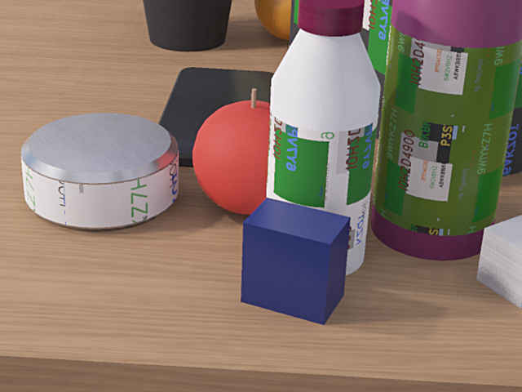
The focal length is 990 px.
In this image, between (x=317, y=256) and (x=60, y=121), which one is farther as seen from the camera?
(x=60, y=121)

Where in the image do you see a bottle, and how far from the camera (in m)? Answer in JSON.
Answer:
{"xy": [325, 118], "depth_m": 0.450}

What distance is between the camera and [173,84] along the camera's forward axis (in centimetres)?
71.1

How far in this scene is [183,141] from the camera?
60.7cm

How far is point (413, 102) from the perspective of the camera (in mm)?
478

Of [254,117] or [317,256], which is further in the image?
[254,117]

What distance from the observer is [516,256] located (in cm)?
46.8

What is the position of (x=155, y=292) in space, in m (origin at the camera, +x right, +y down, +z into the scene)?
(-0.051, 0.046, 0.476)

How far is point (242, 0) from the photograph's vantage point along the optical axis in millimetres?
895

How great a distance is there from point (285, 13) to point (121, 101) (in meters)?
0.16

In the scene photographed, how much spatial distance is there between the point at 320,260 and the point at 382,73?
212mm

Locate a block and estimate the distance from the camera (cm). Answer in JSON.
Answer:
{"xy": [294, 260], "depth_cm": 44.8}

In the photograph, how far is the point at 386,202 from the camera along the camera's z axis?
0.51 m

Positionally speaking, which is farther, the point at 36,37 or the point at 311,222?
the point at 36,37

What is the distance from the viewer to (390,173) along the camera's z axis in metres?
0.51

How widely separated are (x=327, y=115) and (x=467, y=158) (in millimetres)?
81

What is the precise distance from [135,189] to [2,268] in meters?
0.08

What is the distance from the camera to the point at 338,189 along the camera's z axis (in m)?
0.47

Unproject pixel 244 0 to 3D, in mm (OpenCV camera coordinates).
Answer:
(-15, -176, 895)
